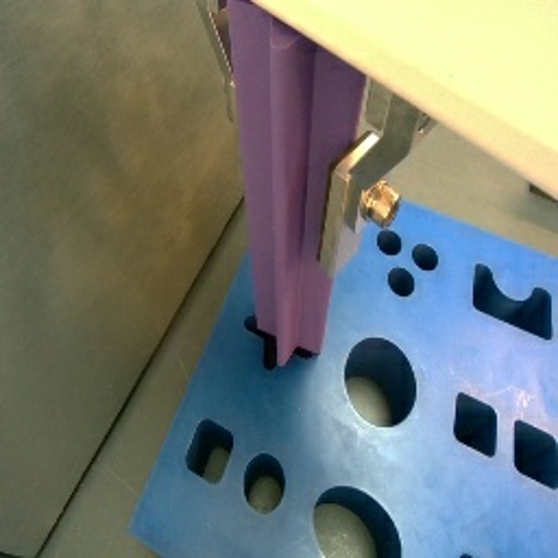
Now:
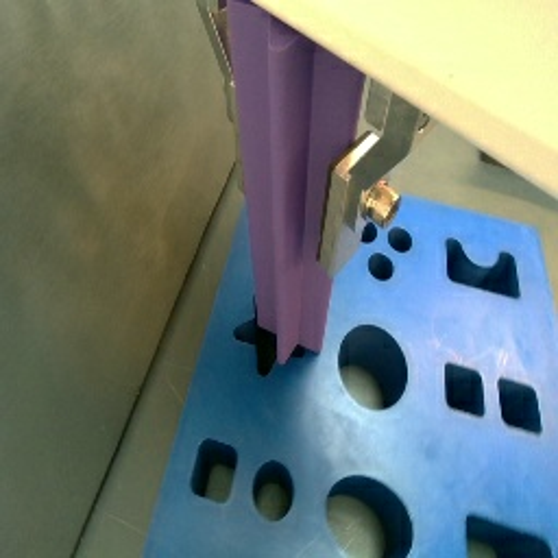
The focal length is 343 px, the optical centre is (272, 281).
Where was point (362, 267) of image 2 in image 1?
[382, 278]
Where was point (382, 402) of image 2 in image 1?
[389, 420]
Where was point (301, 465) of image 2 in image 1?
[295, 464]
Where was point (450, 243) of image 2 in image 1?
[479, 269]
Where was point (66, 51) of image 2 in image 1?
[114, 28]
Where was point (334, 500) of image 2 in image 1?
[325, 506]
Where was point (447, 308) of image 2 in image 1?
[467, 336]
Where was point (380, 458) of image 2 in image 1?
[376, 475]
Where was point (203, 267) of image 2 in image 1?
[226, 253]
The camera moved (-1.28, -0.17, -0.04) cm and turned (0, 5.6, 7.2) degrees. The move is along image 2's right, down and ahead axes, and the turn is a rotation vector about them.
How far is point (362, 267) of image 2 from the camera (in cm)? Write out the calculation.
Same point in image 1: (382, 278)
Lens distortion: small
Corrected for the turn = (382, 278) rotated by (0, -5.6, -7.2) degrees = (345, 267)
Parallax in x = 345 - 362 = -17 px
Pixels from centre = 345 - 272 = 73 px
Depth = (focal length * move right - pixels from centre * move ahead) / parallax = (343 * (-1.28) - 73 * (-0.04)) / (-17) = (-439.04 - (-2.92)) / (-17) = -436.12 / (-17) = 25.7 cm
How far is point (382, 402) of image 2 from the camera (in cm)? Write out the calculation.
Same point in image 1: (389, 420)
Lens distortion: small, but non-square pixels can throw off triangulation
Depth by eye ≈ 25.0 cm
